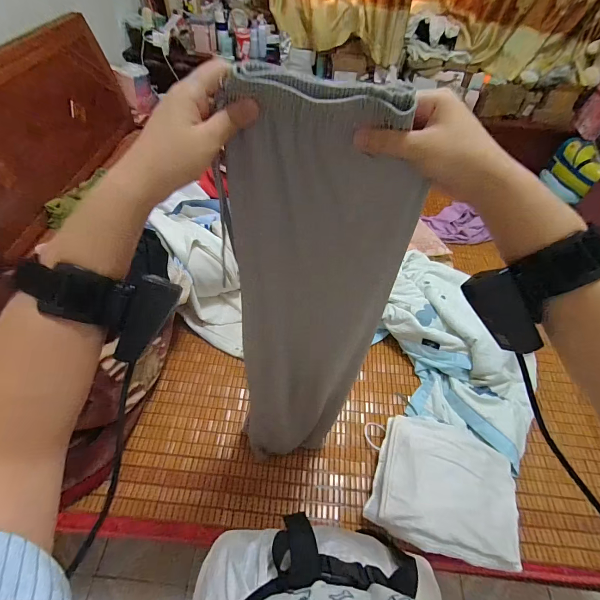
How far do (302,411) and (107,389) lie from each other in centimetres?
45.9

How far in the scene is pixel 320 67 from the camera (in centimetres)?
214.5

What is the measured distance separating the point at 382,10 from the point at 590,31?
1.211 m

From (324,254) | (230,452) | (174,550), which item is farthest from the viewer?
(174,550)

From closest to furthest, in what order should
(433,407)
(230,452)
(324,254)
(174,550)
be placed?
(324,254), (230,452), (433,407), (174,550)

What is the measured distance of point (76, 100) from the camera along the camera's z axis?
59.53 inches

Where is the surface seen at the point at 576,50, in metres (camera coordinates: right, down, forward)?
(1.677, -1.512, 1.966)

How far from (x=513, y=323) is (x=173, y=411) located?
0.861 meters

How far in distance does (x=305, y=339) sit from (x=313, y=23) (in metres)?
2.317

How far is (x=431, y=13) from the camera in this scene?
6.508 feet

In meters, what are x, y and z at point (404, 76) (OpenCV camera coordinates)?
(0.694, -1.484, 2.150)

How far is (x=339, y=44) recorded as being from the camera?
1.986 m

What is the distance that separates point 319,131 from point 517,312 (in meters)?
0.214

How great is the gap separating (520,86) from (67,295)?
9.019 ft

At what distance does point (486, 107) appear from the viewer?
6.972 ft

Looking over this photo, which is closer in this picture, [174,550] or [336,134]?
[336,134]

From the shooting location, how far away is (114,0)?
1821 millimetres

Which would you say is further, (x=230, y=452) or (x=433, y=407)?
(x=433, y=407)

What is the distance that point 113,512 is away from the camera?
0.708 m

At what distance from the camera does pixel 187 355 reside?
98.9 cm

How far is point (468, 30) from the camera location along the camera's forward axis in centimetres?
207.9

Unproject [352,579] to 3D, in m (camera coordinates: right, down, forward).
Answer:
(0.056, 0.297, 0.345)

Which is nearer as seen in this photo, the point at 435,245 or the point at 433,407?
the point at 433,407
